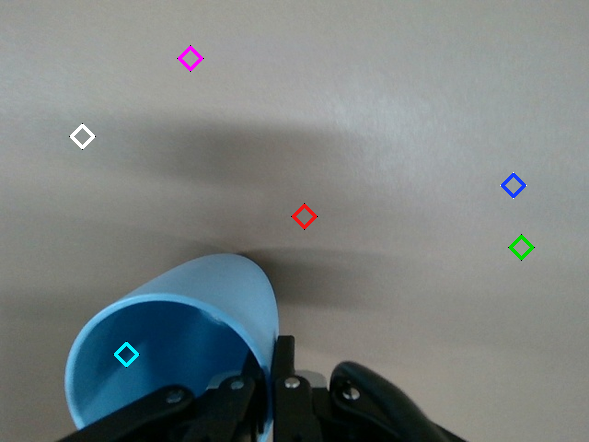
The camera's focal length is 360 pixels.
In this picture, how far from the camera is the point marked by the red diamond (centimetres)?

Approximately 23.1 cm

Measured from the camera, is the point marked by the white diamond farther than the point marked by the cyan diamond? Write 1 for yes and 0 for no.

1

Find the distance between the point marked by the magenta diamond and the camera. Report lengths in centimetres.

Approximately 21.4 cm

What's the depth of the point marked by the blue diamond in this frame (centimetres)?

Approximately 22.1 cm

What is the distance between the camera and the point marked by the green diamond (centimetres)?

Approximately 22.9 cm

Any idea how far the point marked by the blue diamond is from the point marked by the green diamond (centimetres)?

Approximately 4.1 cm

